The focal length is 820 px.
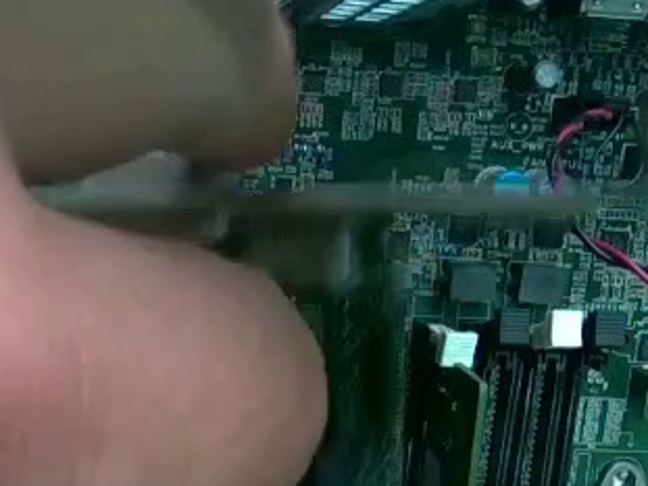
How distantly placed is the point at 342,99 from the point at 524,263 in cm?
5.3

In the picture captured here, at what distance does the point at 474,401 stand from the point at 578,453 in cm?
5.0

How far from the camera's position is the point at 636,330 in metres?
0.194

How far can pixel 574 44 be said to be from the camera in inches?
7.13

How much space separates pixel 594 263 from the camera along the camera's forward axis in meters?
0.189

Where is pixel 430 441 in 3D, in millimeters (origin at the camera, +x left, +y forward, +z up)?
(-22, 175, -41)

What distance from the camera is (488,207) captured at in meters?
0.179

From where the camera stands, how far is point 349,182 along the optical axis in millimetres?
177

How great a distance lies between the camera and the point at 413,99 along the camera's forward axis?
17.7 centimetres

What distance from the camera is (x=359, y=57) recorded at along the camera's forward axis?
0.173 m

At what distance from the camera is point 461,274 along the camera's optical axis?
0.181 m

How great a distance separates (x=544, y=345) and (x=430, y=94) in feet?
0.183

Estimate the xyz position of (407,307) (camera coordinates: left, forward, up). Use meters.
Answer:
(-0.017, 0.179, -0.014)

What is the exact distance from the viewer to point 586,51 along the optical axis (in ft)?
0.597

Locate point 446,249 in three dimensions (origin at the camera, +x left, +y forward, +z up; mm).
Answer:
(-26, 182, -1)
